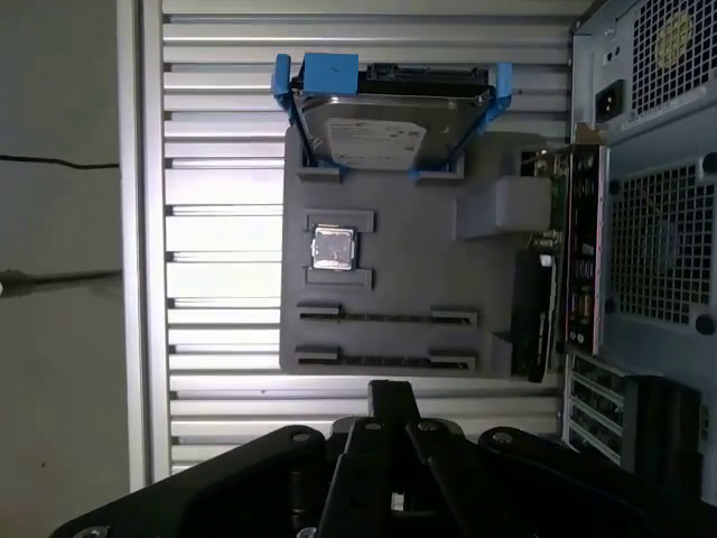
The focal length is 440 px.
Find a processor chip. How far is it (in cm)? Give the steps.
Position in the image: (332, 243)
Endpoints: (312, 246), (355, 250)
Span in the image = sqrt((355 - 312)^2 + (250 - 246)^2) = 43 px
True span ≈ 3.5 cm
Distance = focal length * true span / span in the image = 440 * 3.5 / 43 = 35.8 cm
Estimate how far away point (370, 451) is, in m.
0.100
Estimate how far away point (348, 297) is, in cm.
36.6
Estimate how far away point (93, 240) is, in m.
1.194
